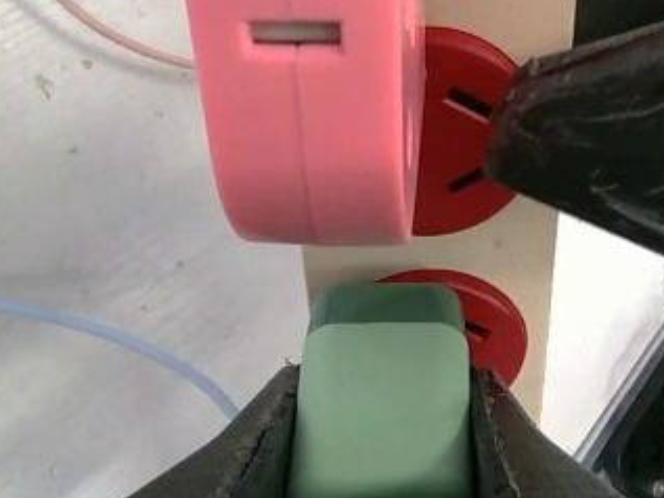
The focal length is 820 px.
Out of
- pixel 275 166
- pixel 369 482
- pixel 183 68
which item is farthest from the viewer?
pixel 183 68

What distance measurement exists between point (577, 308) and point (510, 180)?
32.6 centimetres

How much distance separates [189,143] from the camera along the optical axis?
278 mm

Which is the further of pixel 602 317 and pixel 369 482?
pixel 602 317

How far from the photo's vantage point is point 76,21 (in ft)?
0.847

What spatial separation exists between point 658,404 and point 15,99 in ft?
1.132

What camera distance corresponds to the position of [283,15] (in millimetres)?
80

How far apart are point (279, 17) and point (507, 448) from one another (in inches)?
2.33

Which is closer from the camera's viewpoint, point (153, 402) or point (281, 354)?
point (153, 402)

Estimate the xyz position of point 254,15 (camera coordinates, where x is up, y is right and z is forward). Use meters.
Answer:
(0.022, -0.007, 0.080)

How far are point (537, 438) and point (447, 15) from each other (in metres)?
0.062

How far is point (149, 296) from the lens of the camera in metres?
0.269

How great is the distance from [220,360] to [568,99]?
0.214 m

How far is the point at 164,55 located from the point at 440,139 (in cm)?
16.5

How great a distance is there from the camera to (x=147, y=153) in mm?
270

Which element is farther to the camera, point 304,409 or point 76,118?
point 76,118

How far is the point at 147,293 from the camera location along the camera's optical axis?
0.269 metres

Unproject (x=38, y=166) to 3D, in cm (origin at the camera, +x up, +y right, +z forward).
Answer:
(2.4, -8.5, 25.0)

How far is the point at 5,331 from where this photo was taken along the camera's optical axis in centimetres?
24.5

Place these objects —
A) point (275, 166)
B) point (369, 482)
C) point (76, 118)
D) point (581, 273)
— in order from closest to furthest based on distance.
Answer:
1. point (275, 166)
2. point (369, 482)
3. point (76, 118)
4. point (581, 273)

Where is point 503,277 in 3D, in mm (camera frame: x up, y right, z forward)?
(-5, 31, 146)

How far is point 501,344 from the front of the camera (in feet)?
0.496

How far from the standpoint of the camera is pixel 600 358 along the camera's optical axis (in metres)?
0.411
